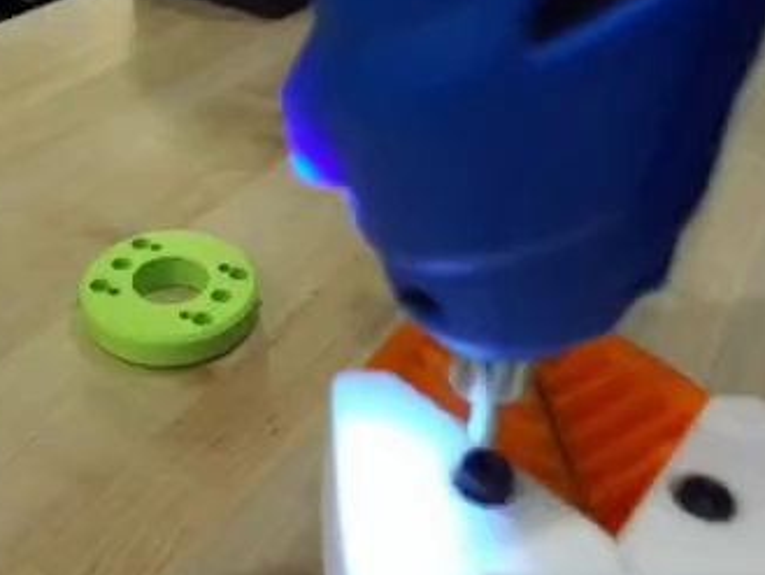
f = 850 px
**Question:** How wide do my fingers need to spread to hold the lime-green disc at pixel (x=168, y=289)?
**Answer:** The lime-green disc at pixel (x=168, y=289) is roughly 8.6 cm across.

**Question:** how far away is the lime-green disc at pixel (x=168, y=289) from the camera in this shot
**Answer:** The distance between the lens and the lime-green disc at pixel (x=168, y=289) is 44.4 cm.

